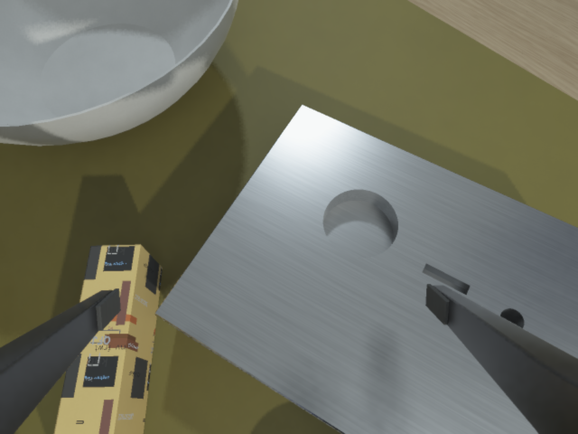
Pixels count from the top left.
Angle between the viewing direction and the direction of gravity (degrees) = 25
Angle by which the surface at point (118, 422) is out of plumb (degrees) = 2
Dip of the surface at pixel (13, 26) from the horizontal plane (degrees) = 42
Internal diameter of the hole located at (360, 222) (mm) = 36
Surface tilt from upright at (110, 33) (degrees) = 90
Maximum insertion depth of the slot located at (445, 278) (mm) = 7
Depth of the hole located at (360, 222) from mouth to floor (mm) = 12
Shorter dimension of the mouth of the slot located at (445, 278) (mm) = 5
